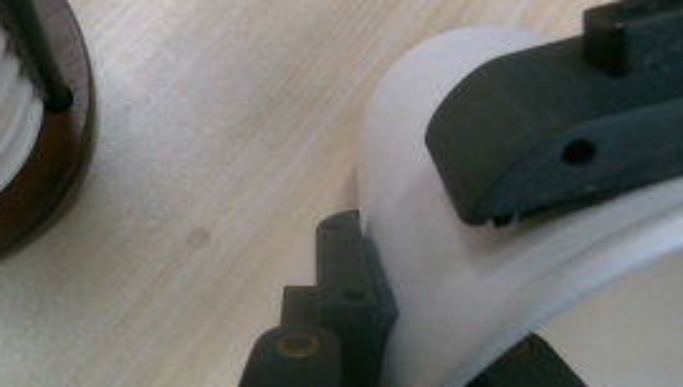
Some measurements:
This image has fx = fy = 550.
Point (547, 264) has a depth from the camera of 6.3 centimeters.
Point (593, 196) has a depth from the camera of 6.2 centimeters.
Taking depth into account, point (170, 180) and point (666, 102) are 12.7 centimeters apart.
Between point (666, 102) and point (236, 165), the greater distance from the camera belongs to point (236, 165).
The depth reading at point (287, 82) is 17.7 centimeters.
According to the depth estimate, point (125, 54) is 16.2 centimeters from the camera.
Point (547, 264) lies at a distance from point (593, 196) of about 0.9 centimeters.
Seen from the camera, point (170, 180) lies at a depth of 15.7 centimeters.
